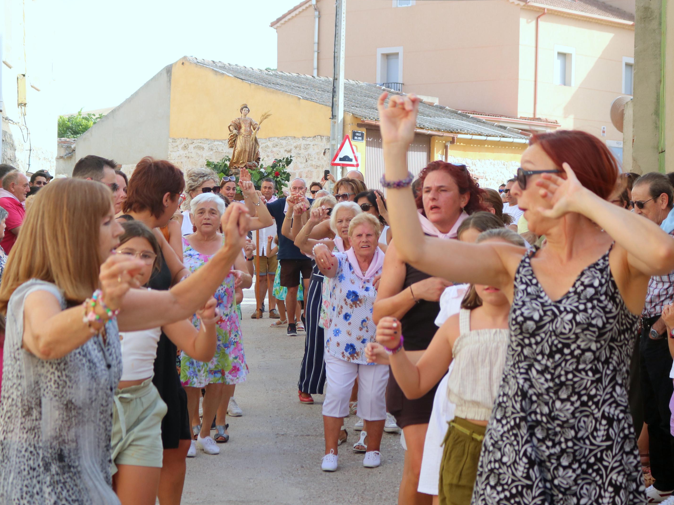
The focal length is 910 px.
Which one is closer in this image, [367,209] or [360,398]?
[360,398]

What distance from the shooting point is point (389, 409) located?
4.39m

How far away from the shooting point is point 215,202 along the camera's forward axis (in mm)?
6046

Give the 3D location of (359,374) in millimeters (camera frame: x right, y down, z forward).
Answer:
(165, 898, 6644)

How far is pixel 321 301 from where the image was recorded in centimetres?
783

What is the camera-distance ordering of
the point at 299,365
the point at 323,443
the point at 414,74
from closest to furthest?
the point at 323,443, the point at 299,365, the point at 414,74

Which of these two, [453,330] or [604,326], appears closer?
[604,326]

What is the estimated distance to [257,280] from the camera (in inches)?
555

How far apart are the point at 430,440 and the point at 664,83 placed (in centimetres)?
588

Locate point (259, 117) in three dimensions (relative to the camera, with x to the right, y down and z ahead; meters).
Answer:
(-2.24, -3.91, 26.23)

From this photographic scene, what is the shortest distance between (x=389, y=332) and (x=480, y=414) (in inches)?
19.9

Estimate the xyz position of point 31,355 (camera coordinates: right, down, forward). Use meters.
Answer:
(-0.84, 0.28, 2.47)

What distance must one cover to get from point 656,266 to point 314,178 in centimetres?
2359

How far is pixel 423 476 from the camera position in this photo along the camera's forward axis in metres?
3.87

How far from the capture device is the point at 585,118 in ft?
125

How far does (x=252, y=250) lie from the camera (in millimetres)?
13726

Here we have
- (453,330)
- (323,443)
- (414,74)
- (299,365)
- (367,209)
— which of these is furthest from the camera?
(414,74)

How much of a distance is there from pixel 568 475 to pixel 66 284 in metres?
1.47

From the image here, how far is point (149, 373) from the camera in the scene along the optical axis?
389 centimetres

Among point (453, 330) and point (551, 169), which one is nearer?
point (551, 169)

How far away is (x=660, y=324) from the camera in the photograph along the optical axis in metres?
5.56

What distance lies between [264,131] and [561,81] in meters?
15.8

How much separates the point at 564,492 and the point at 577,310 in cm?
49
